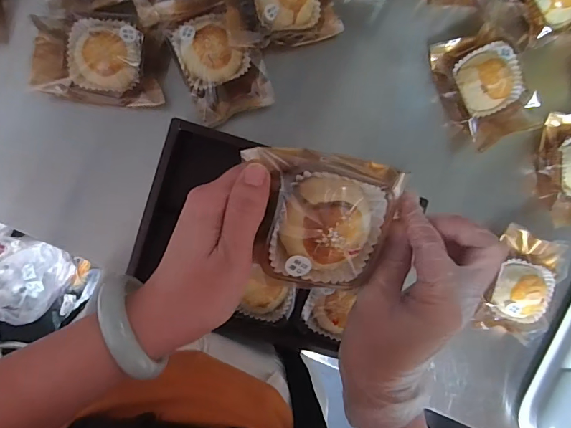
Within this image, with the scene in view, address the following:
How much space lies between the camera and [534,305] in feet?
1.433

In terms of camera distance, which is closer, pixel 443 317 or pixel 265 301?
pixel 443 317

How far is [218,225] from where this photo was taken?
0.720 feet

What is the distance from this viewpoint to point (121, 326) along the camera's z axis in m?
0.215

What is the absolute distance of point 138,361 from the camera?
0.223 meters

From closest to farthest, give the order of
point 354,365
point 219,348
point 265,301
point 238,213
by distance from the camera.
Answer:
1. point 238,213
2. point 354,365
3. point 219,348
4. point 265,301

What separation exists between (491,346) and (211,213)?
0.434 metres

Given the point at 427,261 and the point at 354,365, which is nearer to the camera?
the point at 427,261

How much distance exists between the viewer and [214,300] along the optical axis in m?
0.215

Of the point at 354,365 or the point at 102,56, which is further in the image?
the point at 102,56

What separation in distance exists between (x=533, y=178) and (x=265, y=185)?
394 mm

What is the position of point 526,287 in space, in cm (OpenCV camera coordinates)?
(25.6, 7.8, 43.3)

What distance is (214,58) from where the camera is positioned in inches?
15.38

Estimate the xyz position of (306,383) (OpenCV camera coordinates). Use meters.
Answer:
(0.021, 0.166, 0.396)

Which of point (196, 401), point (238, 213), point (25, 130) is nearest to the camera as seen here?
point (238, 213)

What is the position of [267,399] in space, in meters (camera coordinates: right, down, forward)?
(-0.015, 0.153, 0.334)

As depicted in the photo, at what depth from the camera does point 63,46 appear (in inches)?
15.22

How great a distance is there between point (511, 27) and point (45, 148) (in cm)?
128.7

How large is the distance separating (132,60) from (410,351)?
35.0 cm

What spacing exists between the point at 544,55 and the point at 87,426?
2.075 ft

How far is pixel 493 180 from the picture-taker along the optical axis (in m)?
0.519

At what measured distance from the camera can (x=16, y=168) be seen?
3.981ft

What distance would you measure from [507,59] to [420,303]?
33.5 cm
